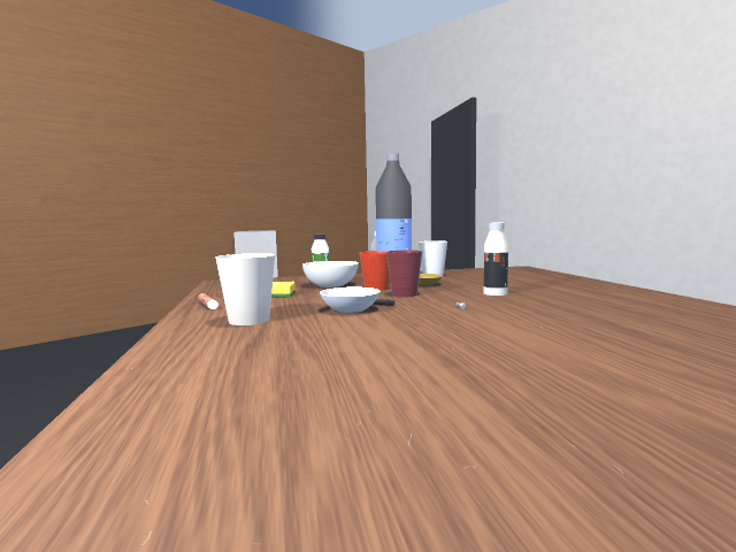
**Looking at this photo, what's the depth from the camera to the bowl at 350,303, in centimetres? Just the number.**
77.7

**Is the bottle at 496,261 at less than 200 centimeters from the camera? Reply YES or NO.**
YES.

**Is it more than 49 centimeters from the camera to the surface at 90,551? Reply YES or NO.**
NO.

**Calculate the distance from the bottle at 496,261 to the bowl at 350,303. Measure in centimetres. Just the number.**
33.1

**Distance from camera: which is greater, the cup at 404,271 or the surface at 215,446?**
cup at 404,271

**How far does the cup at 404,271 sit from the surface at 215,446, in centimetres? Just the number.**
63.0

